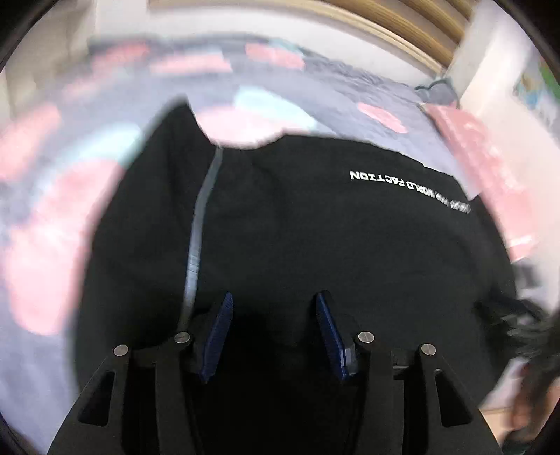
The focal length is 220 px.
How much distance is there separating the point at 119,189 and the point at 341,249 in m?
0.148

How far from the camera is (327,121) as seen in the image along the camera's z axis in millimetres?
387

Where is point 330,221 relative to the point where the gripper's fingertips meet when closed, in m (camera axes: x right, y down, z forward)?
(0.035, -0.046, 0.004)

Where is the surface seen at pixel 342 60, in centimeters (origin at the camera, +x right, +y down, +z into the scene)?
(29.7, -78.9, 67.9)

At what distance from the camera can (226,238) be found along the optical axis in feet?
0.434

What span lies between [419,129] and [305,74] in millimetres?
419

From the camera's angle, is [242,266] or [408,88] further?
[408,88]

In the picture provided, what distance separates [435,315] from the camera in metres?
0.112

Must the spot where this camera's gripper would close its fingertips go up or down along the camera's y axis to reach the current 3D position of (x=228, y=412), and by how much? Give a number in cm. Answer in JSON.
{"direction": "down", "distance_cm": 4.6}

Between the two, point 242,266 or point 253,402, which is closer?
point 253,402

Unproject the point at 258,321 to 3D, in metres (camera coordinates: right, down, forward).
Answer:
(-0.009, 0.043, 0.109)

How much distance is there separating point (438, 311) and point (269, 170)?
16.1cm

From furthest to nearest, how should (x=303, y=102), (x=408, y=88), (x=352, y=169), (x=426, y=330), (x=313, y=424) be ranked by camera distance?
1. (x=408, y=88)
2. (x=303, y=102)
3. (x=352, y=169)
4. (x=426, y=330)
5. (x=313, y=424)

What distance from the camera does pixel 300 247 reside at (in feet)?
0.415

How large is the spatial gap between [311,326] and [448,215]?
170mm

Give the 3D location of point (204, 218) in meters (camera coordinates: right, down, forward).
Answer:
(-0.047, -0.014, 0.138)

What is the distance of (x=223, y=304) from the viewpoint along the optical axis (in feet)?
0.314

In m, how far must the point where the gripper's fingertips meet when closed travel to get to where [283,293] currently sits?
0.017

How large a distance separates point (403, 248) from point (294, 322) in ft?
0.294

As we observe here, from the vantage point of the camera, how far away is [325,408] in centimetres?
8.1

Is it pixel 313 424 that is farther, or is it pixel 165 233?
pixel 165 233

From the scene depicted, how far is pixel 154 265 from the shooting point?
0.109 meters

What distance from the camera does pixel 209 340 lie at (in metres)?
0.072

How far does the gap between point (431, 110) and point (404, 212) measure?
864 mm

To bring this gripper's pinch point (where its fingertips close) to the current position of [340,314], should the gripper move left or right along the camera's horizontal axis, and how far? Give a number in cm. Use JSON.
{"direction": "right", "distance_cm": 2.8}

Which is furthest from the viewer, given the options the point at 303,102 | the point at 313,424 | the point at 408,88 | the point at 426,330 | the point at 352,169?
the point at 408,88

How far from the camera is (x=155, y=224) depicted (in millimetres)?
118
